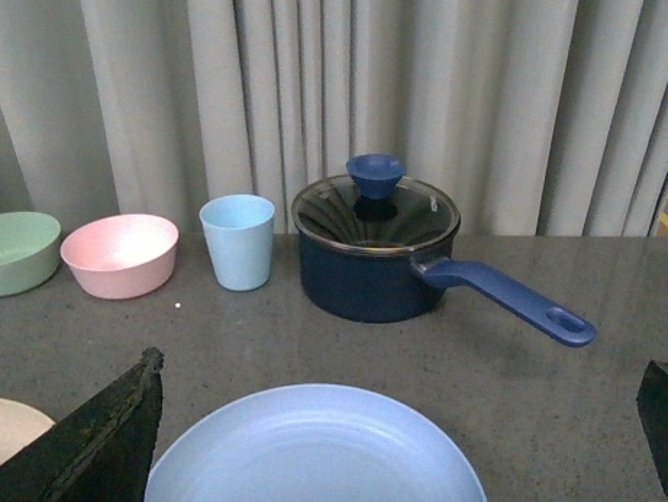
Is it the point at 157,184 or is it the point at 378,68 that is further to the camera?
the point at 157,184

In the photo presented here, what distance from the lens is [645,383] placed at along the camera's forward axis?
0.322 feet

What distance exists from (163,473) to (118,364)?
6.47 inches

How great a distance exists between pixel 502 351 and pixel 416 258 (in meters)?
0.118

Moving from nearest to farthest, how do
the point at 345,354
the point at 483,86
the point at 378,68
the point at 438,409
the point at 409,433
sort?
the point at 409,433
the point at 438,409
the point at 345,354
the point at 378,68
the point at 483,86

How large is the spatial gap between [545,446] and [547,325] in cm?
9.9

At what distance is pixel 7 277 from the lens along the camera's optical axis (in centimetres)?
59.8

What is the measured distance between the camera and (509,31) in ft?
2.067

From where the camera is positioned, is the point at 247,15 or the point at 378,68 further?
the point at 378,68

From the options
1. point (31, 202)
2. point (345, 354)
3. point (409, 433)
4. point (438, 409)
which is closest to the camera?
point (409, 433)

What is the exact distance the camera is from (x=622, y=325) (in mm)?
572

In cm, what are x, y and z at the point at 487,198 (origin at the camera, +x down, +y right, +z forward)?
(-6.8, 19.7, 73.5)

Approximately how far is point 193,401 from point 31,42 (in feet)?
1.390

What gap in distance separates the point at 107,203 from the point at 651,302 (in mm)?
655

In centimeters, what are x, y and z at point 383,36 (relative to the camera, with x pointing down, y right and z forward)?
(-22.7, 5.2, 60.9)

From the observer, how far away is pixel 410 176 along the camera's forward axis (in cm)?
71.1

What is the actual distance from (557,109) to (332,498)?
0.500 metres

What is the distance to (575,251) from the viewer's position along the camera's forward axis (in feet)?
2.285

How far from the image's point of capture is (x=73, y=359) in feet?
1.726

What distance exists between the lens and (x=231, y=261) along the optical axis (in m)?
0.597

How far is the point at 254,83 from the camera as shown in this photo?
623mm

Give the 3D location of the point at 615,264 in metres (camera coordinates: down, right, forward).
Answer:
(0.016, 0.332, 0.670)

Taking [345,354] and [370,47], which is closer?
[345,354]
